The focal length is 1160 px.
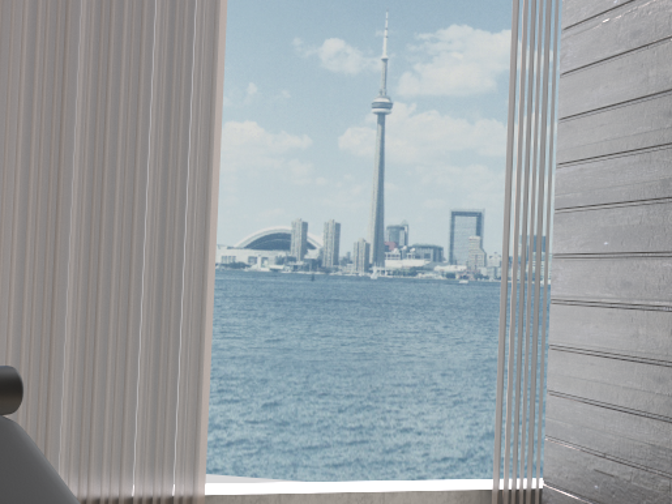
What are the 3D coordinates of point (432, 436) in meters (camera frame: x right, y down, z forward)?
(2.74, 5.23, 32.63)

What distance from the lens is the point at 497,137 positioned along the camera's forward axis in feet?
106

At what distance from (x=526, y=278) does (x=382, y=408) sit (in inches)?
217

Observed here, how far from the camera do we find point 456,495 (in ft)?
12.1

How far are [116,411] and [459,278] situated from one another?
29547mm

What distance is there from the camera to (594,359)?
9.65 ft

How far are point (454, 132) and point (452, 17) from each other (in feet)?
10.8

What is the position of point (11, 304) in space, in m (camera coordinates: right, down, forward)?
(-0.89, 0.15, 3.26)

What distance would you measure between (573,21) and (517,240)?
2.62ft

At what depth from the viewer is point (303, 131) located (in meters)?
33.9

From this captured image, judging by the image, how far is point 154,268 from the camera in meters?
3.36

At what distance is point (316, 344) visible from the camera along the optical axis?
33.5 metres

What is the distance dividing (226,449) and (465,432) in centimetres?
708

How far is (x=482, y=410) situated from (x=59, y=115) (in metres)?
29.8

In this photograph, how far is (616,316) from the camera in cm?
284

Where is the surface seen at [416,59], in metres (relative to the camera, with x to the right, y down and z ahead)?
(2.32, -5.51, 33.12)

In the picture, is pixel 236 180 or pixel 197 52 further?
pixel 236 180

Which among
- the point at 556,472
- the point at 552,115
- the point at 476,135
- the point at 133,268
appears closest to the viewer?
the point at 556,472

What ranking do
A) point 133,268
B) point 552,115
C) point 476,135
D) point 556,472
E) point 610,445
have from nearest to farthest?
1. point 610,445
2. point 556,472
3. point 133,268
4. point 552,115
5. point 476,135

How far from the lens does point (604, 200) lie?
2.93 meters

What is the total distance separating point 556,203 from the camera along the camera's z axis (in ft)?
10.5

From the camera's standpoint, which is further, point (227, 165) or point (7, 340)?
point (227, 165)
